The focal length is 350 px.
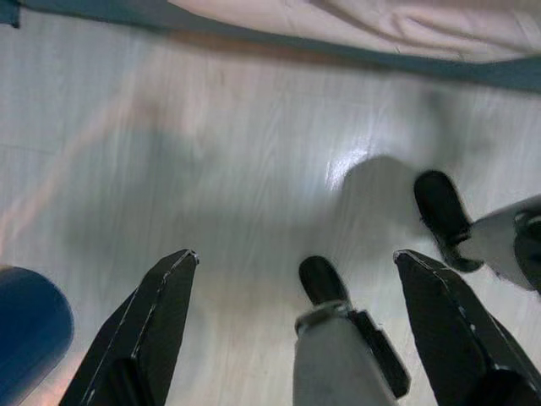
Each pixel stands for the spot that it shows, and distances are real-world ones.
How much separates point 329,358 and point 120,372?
210mm

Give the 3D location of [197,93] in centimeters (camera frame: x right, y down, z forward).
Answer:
(-13.2, -19.8, 61.3)

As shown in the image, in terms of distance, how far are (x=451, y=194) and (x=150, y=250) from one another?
534mm

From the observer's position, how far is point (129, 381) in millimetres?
68

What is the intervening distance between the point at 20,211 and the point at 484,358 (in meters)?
0.776

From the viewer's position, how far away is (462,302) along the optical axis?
7.9 centimetres

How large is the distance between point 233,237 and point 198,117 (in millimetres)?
225

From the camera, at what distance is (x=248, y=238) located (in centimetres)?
63.8

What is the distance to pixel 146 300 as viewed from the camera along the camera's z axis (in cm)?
8.0

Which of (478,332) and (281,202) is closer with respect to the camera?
(478,332)

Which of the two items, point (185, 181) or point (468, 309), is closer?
point (468, 309)

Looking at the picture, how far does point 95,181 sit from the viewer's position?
25.06 inches

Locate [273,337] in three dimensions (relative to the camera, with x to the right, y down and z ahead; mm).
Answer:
(2, 250, 658)

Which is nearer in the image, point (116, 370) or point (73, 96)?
point (116, 370)

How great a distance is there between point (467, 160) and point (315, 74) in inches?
12.26

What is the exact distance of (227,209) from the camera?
633mm

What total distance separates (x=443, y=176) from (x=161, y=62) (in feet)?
1.738

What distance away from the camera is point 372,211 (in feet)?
2.061

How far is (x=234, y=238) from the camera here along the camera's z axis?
0.638 m

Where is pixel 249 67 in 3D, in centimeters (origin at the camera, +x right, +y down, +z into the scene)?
(-3.9, -24.2, 60.7)

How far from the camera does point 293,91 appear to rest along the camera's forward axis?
60.8cm
